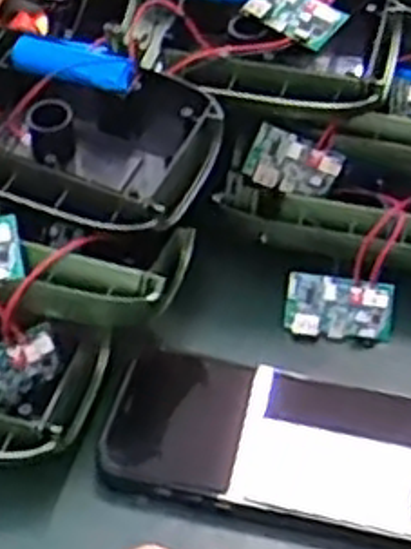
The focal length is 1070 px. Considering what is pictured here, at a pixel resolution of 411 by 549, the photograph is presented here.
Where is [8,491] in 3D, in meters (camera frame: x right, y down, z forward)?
(-0.087, 0.095, 0.498)

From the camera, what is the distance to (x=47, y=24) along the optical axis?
722mm

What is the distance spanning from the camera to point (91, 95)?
0.54m

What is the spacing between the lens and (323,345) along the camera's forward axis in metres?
0.57

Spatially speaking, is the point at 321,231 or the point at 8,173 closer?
the point at 8,173

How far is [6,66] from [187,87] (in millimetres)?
96

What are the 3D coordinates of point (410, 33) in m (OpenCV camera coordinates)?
(0.125, -0.146, 0.638)

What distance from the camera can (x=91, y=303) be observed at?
19.52 inches

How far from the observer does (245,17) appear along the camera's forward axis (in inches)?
22.71

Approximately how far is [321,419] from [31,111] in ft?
0.69

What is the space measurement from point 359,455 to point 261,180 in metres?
0.15

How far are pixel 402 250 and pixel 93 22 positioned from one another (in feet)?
0.94

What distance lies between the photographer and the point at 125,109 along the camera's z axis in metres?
0.55

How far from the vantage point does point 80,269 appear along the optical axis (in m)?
0.50

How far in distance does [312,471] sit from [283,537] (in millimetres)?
60

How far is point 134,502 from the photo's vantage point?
0.49 m

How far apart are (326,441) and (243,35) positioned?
0.22 m

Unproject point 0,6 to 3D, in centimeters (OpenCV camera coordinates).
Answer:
(-15.2, -19.8, 78.4)

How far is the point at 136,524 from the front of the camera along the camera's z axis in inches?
19.20
